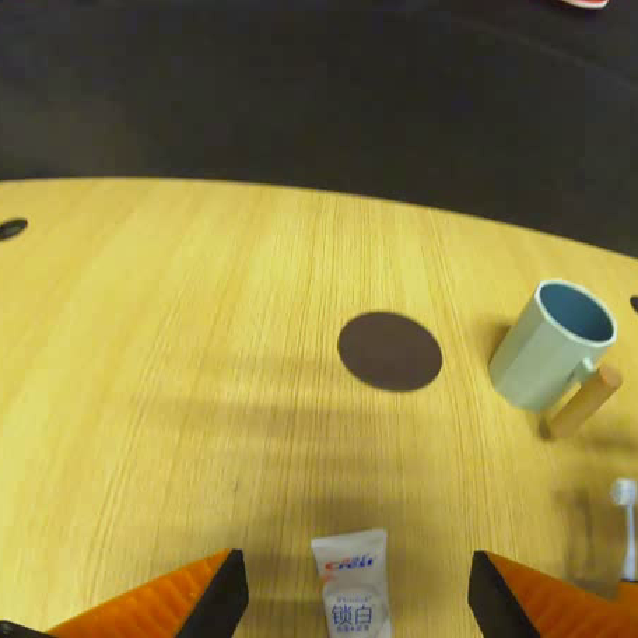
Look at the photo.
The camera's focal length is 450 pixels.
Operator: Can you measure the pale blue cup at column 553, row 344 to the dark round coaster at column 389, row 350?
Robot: Close to 157 mm.
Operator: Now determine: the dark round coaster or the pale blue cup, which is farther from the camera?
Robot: The dark round coaster, by depth.
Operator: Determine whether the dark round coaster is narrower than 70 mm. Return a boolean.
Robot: false
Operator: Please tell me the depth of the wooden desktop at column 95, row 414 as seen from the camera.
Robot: The depth is 324 mm.
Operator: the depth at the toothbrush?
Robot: It's about 346 mm away.
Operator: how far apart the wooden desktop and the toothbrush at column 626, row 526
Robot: That's roughly 488 mm.
